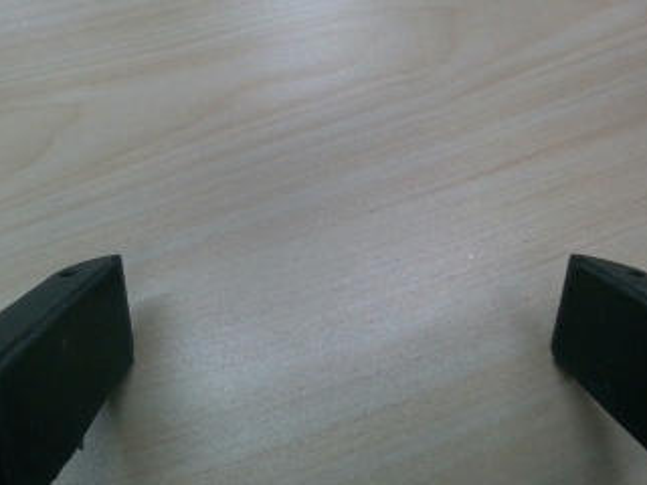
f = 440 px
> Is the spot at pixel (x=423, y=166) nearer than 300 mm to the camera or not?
yes
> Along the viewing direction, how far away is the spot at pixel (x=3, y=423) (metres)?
0.057 m
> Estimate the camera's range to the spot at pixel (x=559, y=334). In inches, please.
4.0 in
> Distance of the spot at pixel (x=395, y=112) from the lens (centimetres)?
15.9 cm
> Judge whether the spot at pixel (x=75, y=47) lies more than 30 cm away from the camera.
no
